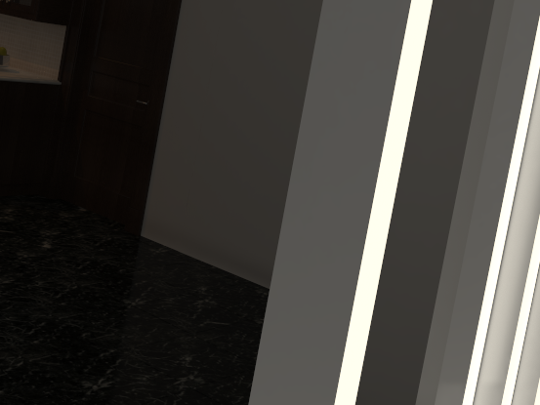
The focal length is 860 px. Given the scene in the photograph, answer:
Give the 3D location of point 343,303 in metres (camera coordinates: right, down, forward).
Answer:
(0.11, 0.15, 1.30)

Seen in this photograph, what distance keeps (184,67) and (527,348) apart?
14.2ft

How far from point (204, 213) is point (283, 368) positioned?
4520 millimetres

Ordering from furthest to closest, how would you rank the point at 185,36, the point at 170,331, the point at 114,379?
the point at 185,36
the point at 170,331
the point at 114,379

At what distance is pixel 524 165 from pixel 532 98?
0.15 m

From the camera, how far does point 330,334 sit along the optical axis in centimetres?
132

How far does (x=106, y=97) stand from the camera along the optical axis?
6.58 metres

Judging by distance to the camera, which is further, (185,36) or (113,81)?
(113,81)

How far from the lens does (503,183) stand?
184 centimetres

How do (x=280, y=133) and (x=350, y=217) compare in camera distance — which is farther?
(x=280, y=133)

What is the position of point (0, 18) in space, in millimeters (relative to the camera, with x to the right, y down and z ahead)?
(-2246, -1539, 7223)

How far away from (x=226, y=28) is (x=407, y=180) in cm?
241

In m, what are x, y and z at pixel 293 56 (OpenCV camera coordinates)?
(0.14, -0.91, 5.35)

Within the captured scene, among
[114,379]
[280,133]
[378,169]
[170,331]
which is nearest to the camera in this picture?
[378,169]

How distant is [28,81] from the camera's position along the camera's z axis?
652 centimetres

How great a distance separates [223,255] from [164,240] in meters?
0.55

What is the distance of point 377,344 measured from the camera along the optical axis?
12.6 ft

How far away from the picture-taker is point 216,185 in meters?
5.79

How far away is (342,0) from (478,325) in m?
0.91

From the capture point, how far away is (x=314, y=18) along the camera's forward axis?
206 inches

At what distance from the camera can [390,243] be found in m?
3.78

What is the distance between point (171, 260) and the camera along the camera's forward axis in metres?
5.80
